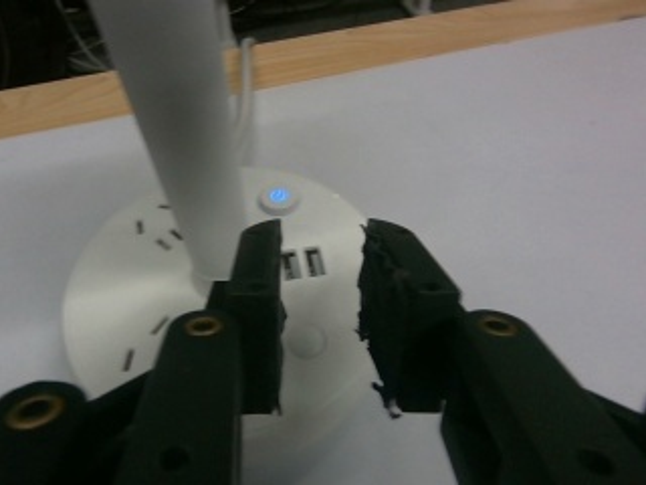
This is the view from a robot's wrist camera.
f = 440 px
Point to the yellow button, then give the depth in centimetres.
There isn't a yellow button in this view.
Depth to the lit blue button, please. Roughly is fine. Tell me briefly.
Close to 18 cm.
